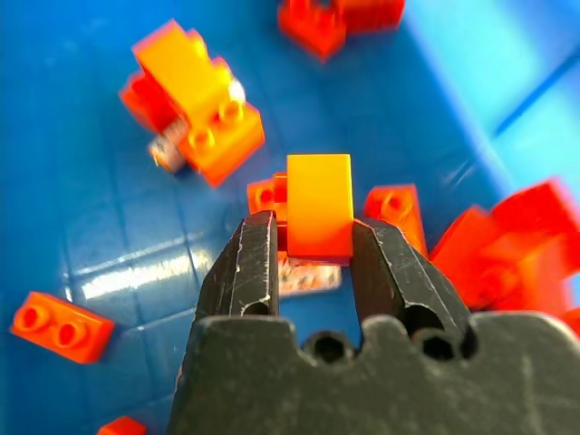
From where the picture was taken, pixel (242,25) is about 17.8 centimeters away.
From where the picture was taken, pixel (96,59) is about 17.7 centimeters away.
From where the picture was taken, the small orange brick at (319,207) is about 9.8 centimeters away.
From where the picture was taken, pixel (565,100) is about 15.3 centimeters away.
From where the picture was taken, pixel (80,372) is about 12.8 centimeters away.
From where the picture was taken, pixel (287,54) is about 17.1 centimeters away.
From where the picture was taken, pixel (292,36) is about 17.4 centimeters away.
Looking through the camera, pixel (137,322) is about 13.4 centimeters away.
